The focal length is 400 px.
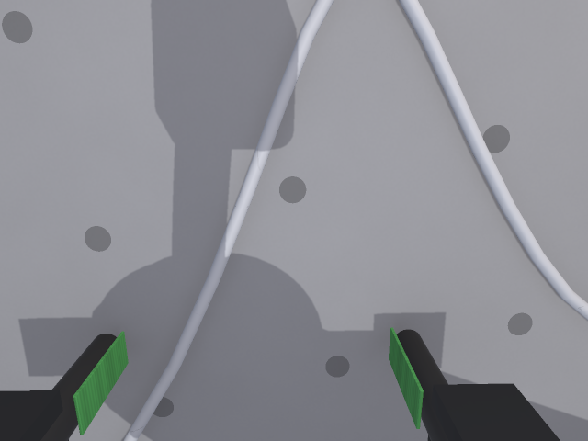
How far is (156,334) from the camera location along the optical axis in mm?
127

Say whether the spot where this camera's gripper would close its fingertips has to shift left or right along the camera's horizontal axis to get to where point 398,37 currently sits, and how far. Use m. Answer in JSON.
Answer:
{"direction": "right", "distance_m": 0.039}

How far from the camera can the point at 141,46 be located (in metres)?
0.107

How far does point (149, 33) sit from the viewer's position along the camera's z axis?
0.349 feet

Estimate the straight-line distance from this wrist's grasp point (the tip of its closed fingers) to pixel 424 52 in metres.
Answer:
0.098

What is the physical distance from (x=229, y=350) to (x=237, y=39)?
92 mm

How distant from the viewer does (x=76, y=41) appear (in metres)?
0.107

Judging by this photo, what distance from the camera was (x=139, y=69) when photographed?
10.9cm

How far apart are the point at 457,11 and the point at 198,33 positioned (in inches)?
2.71

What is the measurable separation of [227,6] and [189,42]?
0.014 m

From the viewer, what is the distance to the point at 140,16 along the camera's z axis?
0.346 ft

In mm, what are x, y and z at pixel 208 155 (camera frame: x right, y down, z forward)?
(-24, -18, 114)

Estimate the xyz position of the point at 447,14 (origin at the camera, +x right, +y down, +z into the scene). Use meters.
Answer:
(0.041, -0.055, 0.107)

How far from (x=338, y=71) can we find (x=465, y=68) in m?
0.035

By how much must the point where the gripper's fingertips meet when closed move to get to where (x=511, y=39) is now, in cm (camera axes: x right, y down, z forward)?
(7.0, -8.8, -1.8)

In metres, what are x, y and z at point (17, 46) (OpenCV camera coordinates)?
(-0.073, -0.046, 0.107)

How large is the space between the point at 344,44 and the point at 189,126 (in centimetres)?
4.8

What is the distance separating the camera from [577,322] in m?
0.128

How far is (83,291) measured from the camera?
123 mm

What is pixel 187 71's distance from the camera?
10.9 cm

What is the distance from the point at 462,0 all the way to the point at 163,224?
10.3cm
